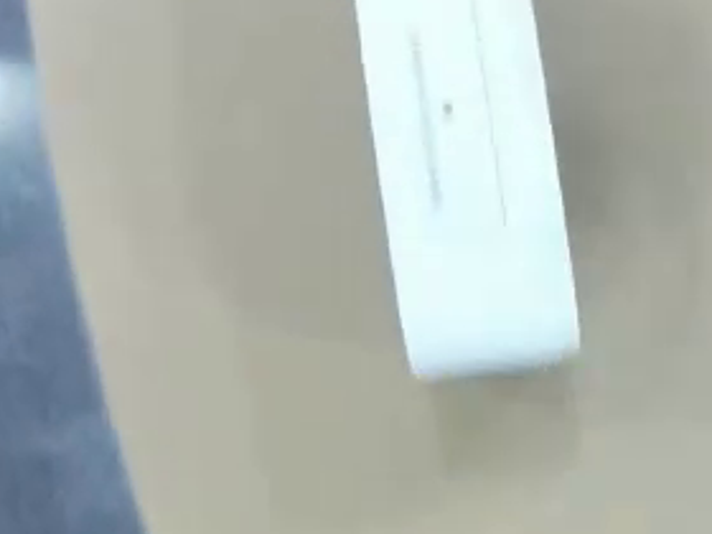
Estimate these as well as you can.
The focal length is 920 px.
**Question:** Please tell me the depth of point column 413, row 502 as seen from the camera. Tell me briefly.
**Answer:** About 0.313 meters from the camera.

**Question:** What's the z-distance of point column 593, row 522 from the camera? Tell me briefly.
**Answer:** Roughly 0.305 meters from the viewpoint.

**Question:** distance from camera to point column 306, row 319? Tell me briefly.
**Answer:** 0.317 meters, roughly.

